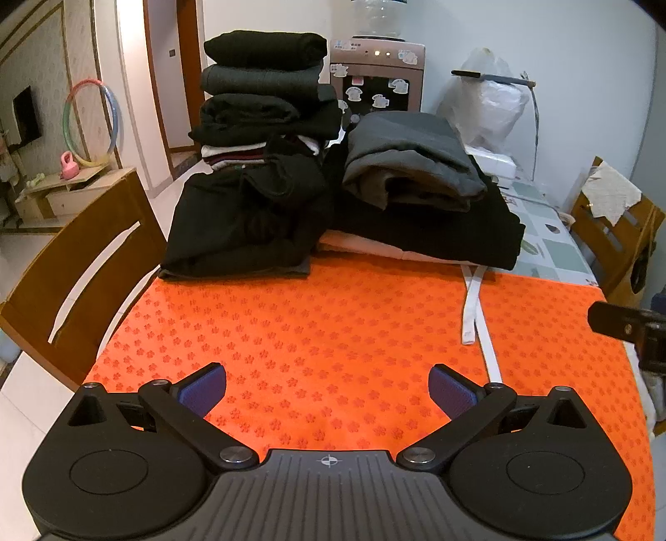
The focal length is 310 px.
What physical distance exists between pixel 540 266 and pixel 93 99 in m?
3.077

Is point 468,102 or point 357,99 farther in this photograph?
point 357,99

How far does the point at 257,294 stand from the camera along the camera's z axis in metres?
0.433

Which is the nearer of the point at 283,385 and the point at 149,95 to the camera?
the point at 283,385

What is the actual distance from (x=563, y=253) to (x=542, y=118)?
0.717m

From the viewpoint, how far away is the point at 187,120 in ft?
9.536

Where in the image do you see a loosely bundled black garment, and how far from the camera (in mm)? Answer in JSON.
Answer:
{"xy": [246, 224], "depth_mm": 420}

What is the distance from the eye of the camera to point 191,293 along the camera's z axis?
1.428ft

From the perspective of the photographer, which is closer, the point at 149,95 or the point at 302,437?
the point at 302,437

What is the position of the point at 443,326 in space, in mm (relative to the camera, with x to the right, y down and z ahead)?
(152, 50, 398)

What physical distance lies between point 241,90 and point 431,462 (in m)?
0.553

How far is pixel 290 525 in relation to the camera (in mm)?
41

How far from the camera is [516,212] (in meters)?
0.634

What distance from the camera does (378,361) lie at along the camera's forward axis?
35.6 centimetres

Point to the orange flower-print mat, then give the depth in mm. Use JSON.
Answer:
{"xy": [316, 325], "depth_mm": 395}

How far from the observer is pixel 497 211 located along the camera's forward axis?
1.347 ft

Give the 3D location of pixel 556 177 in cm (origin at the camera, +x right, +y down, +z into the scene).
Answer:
(92.5, -45.1, 96.8)

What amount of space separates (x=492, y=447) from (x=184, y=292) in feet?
1.499

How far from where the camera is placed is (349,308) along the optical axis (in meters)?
0.415
